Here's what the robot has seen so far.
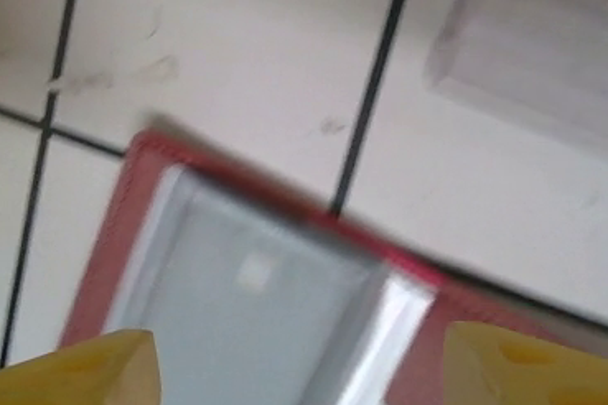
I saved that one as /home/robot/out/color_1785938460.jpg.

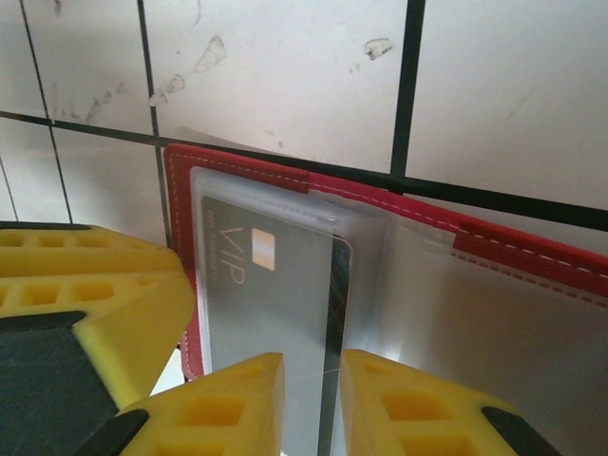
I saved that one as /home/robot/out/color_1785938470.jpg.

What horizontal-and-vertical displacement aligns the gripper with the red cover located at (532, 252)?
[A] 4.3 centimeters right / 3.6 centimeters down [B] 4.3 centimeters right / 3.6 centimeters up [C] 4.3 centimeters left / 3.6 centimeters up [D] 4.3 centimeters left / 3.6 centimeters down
B

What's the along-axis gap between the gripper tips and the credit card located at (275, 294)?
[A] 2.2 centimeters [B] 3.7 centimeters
A

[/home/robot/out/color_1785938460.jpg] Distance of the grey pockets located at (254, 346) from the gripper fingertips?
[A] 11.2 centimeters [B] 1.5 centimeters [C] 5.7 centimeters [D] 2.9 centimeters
A

